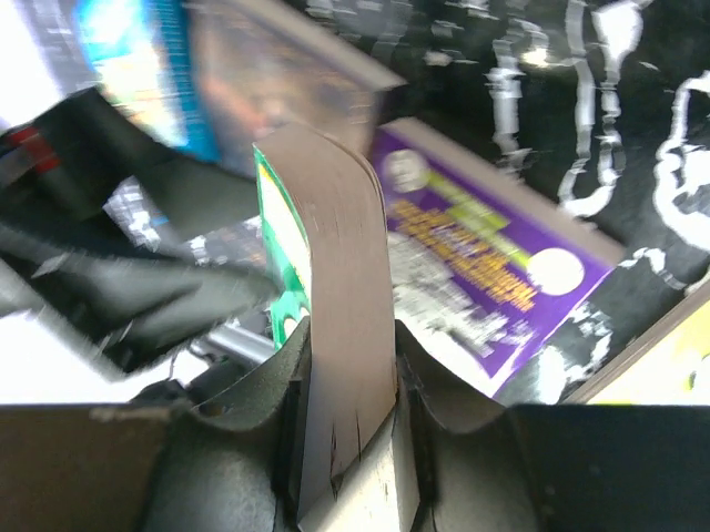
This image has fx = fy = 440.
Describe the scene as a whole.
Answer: A dark gripper holds a thick paperback by its sides, with the page edges facing the camera. Behind it, a purple book and other books lie on a black surface with white patterns. Blurry dark equipment takes up the left side, next to some very bright white areas.
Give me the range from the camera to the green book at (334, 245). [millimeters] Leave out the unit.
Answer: 135
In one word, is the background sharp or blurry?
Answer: Blurry
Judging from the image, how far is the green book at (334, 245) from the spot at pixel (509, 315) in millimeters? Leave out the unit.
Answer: 138
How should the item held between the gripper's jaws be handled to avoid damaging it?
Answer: Keep a firm but gentle grip on its covers so the pages don't bend or tear.
